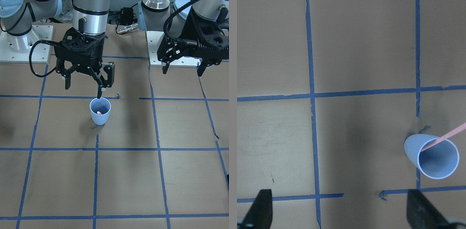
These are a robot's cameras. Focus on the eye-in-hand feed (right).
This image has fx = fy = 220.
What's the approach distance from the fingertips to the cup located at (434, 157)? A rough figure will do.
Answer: Approx. 0.31 meters.
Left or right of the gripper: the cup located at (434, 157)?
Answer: Right.
